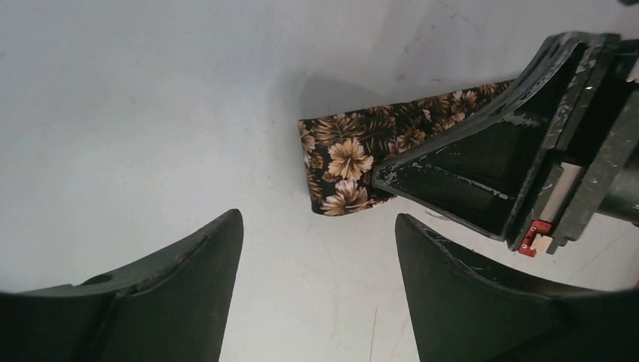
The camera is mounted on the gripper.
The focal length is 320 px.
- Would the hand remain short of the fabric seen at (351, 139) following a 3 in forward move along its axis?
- Nope
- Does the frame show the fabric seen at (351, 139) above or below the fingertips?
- Above
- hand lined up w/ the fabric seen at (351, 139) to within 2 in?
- Yep
